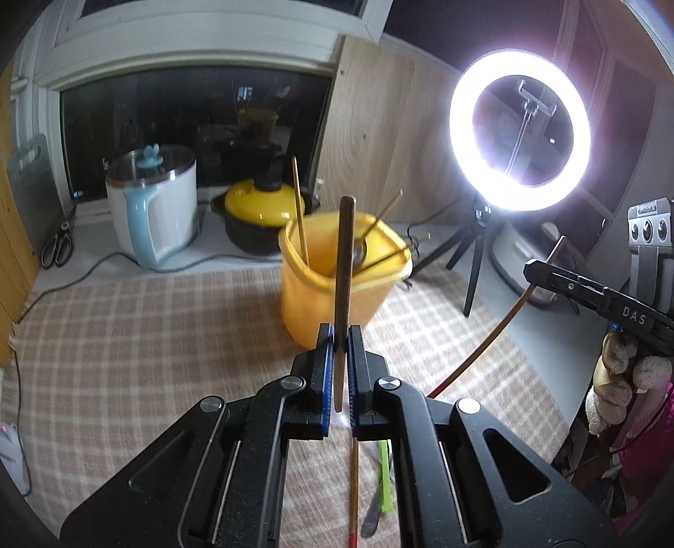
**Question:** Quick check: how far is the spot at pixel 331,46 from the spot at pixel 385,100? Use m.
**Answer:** 0.161 m.

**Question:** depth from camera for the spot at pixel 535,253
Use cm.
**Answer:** 49.7 cm.

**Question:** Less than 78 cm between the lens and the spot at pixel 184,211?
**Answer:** Yes.

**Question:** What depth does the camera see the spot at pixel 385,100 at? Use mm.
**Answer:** 455 mm.

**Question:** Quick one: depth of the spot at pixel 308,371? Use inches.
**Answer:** 3.4 in.

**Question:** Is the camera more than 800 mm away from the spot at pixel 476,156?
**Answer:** No.

